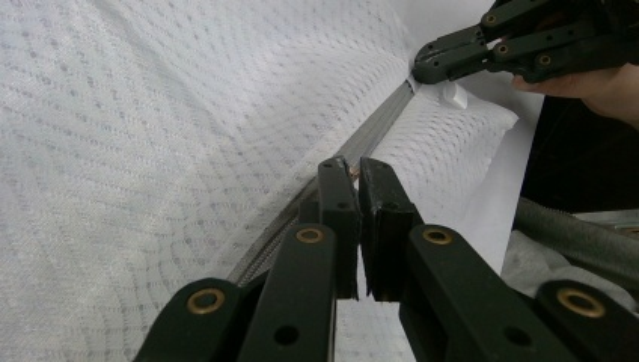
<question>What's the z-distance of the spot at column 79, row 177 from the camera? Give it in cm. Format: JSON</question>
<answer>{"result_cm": 10.4}</answer>
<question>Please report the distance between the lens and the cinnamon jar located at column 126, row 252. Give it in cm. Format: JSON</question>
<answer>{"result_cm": null}</answer>
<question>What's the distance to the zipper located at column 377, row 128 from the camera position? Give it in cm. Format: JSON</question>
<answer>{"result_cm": 17.7}</answer>
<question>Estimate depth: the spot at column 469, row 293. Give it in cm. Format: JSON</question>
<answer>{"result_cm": 5.6}</answer>
